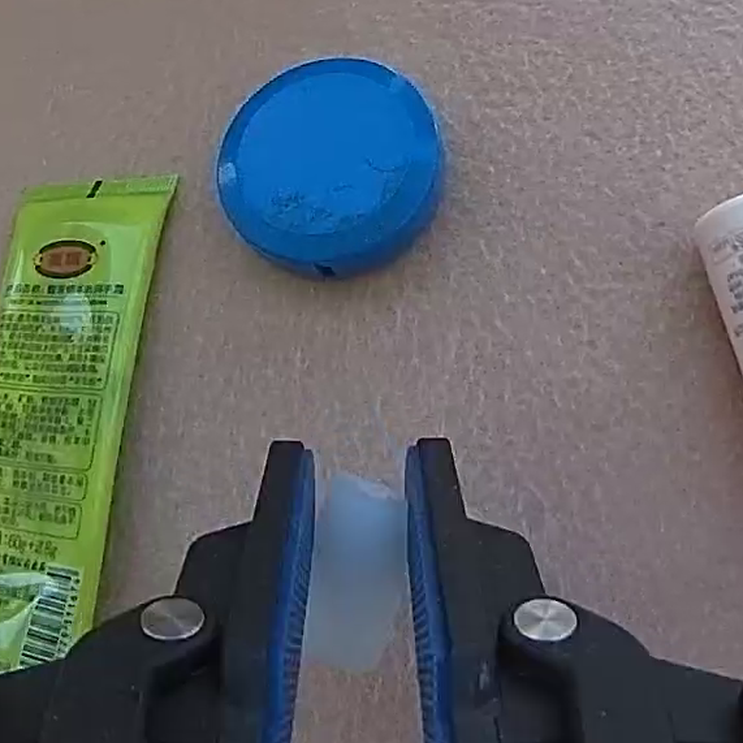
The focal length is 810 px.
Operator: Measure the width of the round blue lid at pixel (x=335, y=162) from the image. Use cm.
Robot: The round blue lid at pixel (x=335, y=162): about 5 centimetres.
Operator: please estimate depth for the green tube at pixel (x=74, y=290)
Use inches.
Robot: About 7 inches from the camera.
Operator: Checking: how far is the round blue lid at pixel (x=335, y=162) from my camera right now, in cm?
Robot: Approximately 17 centimetres.
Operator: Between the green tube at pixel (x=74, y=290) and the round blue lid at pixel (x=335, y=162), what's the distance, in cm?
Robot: About 7 centimetres.
